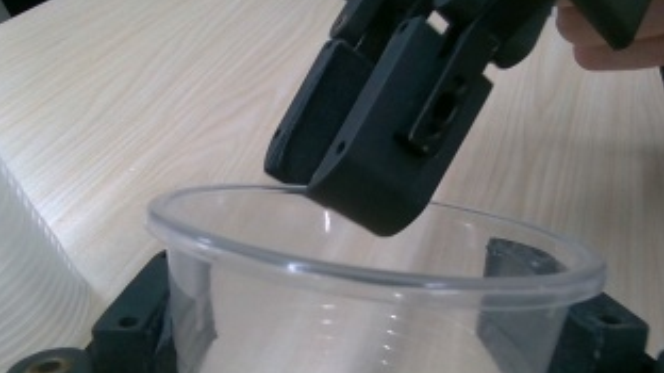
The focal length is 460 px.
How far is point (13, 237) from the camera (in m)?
0.163
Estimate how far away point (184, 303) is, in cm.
6.9
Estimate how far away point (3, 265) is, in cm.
15.8
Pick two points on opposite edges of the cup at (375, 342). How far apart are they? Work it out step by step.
Physical size ≈ 5.6 cm
Edge pixels: (175, 342), (554, 342)
Size in the image = 554 - 175 = 379 px
